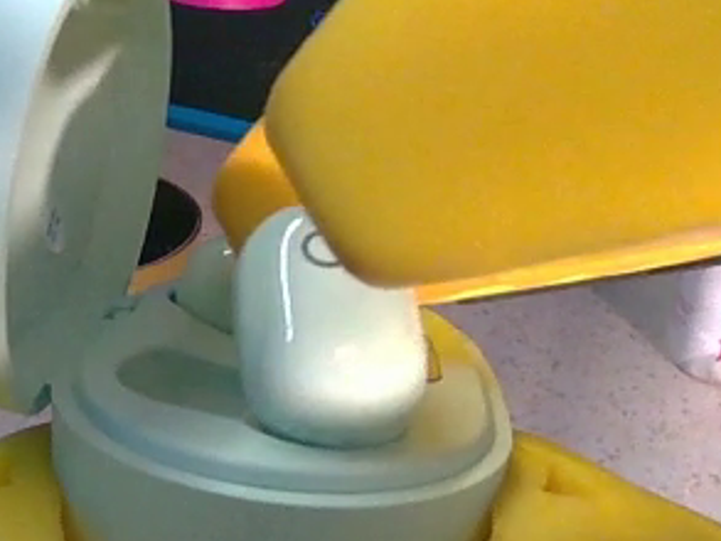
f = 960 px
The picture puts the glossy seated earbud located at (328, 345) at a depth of 7.0 cm.
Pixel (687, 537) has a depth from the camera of 7.3 cm.
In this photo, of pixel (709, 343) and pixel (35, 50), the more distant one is pixel (709, 343).
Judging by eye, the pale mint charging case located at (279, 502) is 6.6 cm from the camera.
